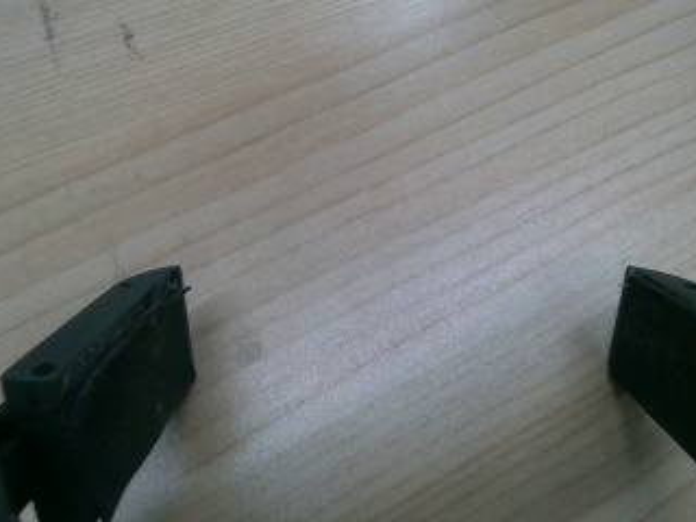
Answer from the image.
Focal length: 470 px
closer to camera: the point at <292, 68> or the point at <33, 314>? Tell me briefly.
Should be the point at <33, 314>.
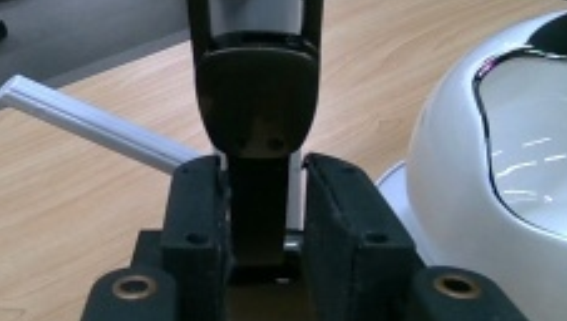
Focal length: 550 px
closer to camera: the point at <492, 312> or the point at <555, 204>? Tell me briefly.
Should be the point at <492, 312>.
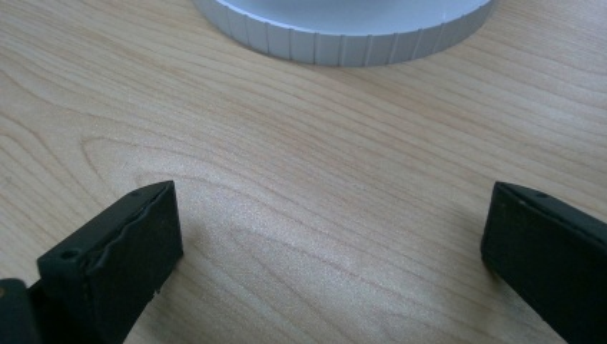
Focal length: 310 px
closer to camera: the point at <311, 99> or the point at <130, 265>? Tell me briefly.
Should be the point at <130, 265>.
